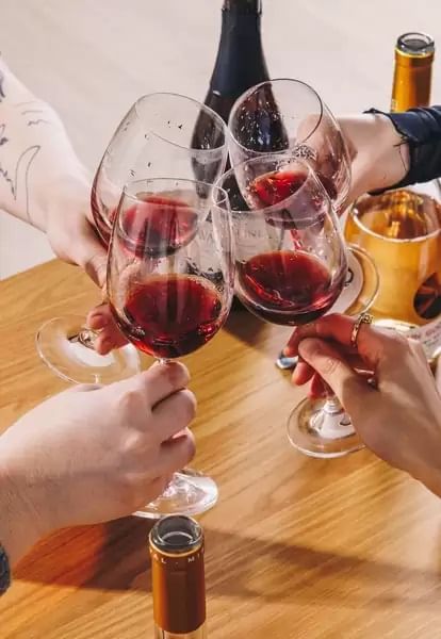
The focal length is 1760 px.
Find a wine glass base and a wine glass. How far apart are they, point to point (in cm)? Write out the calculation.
Wine glass base: pixel (81, 355), depth ≈ 129.2 cm
Wine glass: pixel (172, 290), depth ≈ 109.2 cm
Gap in the image plane ≈ 8.5 cm
Depth gap = 129.2 - 109.2 = 20.0 cm
Straight-line distance = √(gap in the image plane² + depth gap²) = √(8.5² + 20.0²) = 21.7 cm
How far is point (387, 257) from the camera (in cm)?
131.0
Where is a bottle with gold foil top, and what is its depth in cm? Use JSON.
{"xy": [412, 71], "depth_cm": 127.0}
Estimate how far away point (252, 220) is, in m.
1.11
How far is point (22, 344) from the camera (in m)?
1.29
